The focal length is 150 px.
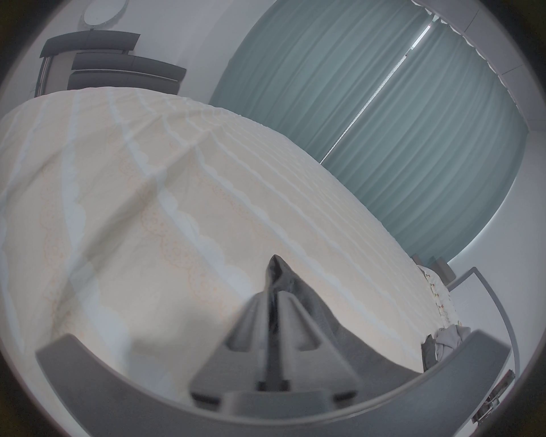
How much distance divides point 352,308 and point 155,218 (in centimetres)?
20.6

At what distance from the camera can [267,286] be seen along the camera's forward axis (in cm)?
10.3

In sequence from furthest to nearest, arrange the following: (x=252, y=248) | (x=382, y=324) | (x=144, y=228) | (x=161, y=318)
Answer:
(x=382, y=324) → (x=252, y=248) → (x=144, y=228) → (x=161, y=318)

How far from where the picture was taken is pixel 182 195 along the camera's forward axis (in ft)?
0.38

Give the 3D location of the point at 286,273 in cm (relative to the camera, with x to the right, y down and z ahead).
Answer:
(1.0, 4.1, 10.5)

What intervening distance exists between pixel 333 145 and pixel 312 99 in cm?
47.8

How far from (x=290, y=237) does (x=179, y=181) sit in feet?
0.42

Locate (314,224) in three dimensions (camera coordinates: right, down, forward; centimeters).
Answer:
(6.7, 0.9, 22.7)

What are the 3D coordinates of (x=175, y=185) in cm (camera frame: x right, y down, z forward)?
(-8.8, -3.0, 11.7)

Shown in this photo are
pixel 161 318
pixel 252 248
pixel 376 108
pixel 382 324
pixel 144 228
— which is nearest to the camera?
pixel 161 318

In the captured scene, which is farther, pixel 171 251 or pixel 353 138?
pixel 353 138

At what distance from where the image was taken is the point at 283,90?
115.9cm

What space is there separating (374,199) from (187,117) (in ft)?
4.61

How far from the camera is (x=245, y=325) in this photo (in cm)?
6.1

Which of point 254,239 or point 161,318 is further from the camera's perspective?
point 254,239

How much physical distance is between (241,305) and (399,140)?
150.3cm

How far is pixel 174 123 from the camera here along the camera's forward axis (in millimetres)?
196

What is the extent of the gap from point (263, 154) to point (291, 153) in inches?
11.67

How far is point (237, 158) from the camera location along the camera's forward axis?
0.23 metres

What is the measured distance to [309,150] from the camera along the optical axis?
1270mm

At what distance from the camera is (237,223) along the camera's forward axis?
5.22 inches

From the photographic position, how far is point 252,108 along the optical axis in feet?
4.45

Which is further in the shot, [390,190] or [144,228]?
[390,190]
